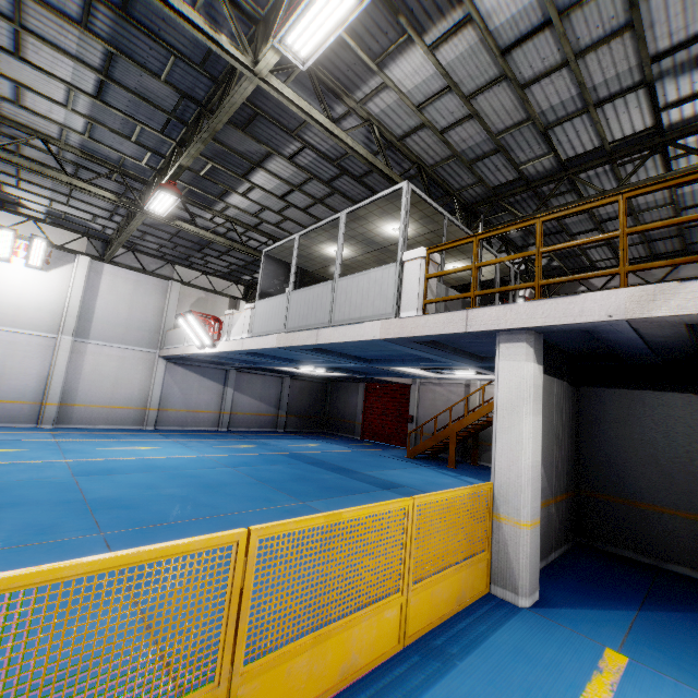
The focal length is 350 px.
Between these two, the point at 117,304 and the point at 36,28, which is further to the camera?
the point at 117,304

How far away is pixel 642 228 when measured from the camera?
4.31 meters

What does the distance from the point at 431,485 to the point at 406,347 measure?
5.98m

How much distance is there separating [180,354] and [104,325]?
15.2 ft

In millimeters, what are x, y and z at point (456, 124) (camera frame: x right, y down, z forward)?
(2520, -5258, 8188)

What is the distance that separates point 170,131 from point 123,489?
9.20 metres

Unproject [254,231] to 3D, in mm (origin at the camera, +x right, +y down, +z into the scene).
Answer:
(-3917, -4868, 14492)

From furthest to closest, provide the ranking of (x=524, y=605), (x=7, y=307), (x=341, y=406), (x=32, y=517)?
(x=341, y=406)
(x=7, y=307)
(x=32, y=517)
(x=524, y=605)

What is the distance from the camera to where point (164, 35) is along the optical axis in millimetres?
6840

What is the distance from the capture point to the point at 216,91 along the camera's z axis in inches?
307

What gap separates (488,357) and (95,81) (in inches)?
451

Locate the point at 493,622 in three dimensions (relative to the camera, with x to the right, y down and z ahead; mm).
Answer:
(1768, 3342, 4270)

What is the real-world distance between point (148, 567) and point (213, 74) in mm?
9380

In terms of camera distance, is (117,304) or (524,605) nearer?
(524,605)

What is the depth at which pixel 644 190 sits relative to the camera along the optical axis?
4371mm

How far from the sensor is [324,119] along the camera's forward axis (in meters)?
7.21

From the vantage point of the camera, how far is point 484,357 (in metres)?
9.09

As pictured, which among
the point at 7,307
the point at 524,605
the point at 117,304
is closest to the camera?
the point at 524,605

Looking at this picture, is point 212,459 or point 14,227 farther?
point 14,227

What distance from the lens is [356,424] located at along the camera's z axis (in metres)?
23.8

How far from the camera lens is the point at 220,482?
933 cm

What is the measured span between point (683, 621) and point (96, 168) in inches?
684

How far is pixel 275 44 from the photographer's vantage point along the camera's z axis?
206 inches
